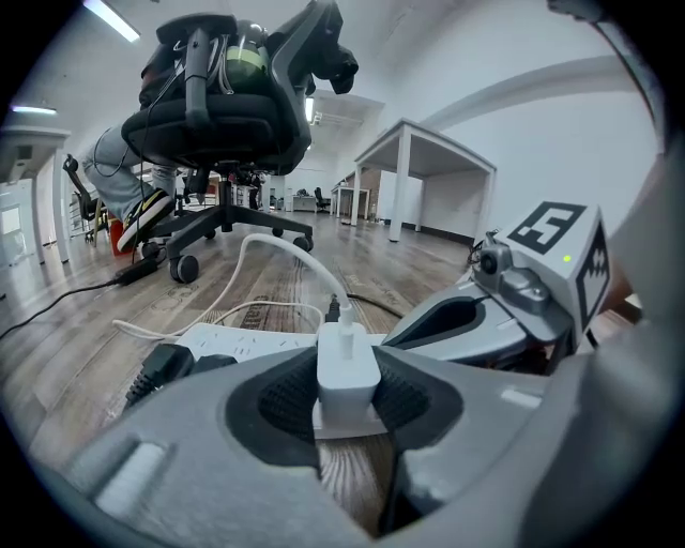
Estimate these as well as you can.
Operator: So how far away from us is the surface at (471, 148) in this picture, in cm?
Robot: The camera is 109.8 cm from the surface at (471, 148).
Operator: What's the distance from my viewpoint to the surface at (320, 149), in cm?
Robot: It's 506.4 cm away.
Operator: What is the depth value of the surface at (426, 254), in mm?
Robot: Approximately 735 mm.
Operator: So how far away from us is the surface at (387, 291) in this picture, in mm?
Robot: About 328 mm from the camera.
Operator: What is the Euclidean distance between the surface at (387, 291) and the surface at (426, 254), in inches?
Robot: The distance is about 20.9 in.
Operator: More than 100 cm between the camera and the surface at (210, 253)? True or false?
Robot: false
